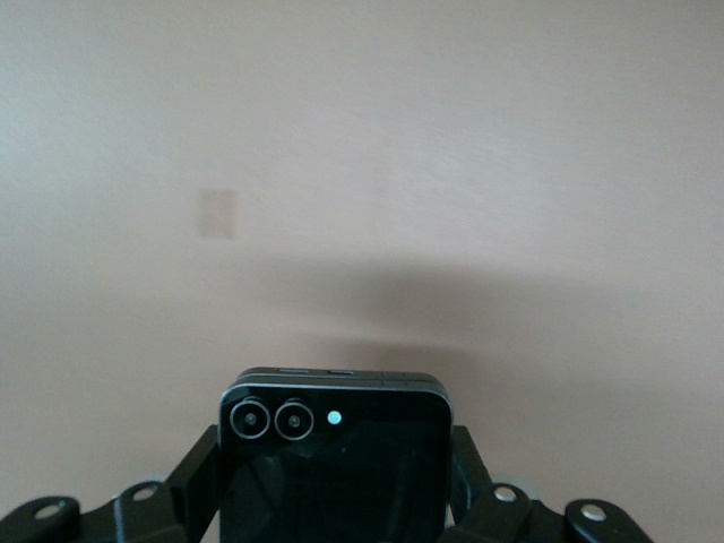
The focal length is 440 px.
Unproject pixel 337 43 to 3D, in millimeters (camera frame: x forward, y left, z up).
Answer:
(245, 16, 131)

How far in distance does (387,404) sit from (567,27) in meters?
0.218

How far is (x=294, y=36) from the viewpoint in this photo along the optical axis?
0.812 feet

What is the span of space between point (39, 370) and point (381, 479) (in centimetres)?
28.1

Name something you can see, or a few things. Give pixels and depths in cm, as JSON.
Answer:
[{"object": "small black phone", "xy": [334, 464], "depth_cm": 13.2}]

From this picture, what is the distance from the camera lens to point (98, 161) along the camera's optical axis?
273mm

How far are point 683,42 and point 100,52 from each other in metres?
0.327

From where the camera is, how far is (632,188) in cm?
23.2

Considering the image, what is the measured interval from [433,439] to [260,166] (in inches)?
7.47

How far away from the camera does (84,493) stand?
0.302 metres

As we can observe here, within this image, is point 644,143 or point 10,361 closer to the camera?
point 644,143

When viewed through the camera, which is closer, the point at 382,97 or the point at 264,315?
the point at 382,97

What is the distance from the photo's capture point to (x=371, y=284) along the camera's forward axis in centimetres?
25.8

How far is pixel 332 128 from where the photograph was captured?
0.823ft

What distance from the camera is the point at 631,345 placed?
242 millimetres

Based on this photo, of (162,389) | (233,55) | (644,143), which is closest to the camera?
(644,143)

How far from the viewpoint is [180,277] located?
0.275 m

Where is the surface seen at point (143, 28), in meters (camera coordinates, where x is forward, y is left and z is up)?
(0.259, 0.133, 0.148)
